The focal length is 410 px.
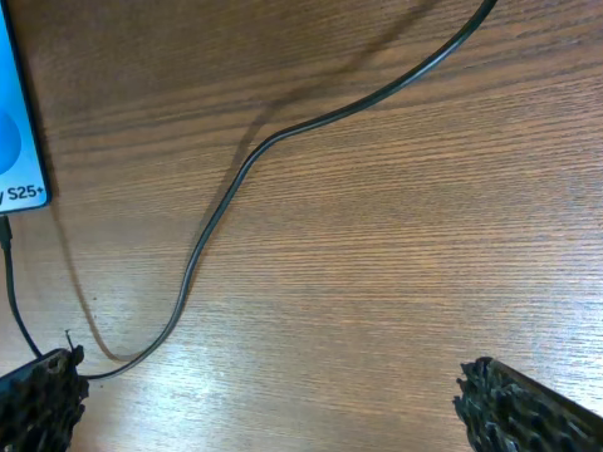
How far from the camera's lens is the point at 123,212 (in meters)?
0.285

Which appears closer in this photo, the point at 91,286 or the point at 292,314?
the point at 292,314

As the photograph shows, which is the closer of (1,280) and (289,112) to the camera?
(289,112)

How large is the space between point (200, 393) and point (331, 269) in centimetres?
14.9

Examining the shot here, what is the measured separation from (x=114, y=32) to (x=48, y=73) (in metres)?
0.069

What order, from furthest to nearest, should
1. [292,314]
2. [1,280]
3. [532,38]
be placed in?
[1,280] > [292,314] > [532,38]

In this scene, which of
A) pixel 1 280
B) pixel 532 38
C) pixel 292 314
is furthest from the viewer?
pixel 1 280

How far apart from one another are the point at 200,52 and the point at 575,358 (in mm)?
259

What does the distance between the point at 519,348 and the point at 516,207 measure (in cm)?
7.4

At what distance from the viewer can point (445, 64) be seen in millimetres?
196

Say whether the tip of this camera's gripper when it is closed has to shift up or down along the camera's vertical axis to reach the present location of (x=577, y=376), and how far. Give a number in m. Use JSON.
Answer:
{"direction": "down", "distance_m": 0.040}

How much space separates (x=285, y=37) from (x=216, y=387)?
23.8 cm

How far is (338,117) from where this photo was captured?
21.9 centimetres

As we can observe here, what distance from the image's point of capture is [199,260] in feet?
0.893

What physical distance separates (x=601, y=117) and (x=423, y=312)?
12.2 cm

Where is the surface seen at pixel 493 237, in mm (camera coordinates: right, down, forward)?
(94, 6, 208)

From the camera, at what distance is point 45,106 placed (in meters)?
0.287

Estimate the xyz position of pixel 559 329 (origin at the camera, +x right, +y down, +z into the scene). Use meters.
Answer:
(0.127, 0.051, 0.208)

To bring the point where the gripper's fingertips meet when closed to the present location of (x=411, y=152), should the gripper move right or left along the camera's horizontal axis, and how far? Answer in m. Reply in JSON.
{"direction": "right", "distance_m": 0.062}

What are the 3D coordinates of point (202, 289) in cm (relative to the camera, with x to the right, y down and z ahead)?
(-6.8, 4.4, 27.7)

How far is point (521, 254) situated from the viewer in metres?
0.205

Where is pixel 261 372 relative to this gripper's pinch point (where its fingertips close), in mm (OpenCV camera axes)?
(-21, 65, 182)

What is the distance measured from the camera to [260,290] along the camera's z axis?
0.261m

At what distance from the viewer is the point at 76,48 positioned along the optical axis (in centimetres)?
26.6

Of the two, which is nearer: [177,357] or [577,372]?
[577,372]

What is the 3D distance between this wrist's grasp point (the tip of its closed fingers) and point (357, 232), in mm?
144

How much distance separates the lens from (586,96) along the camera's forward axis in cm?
18.2
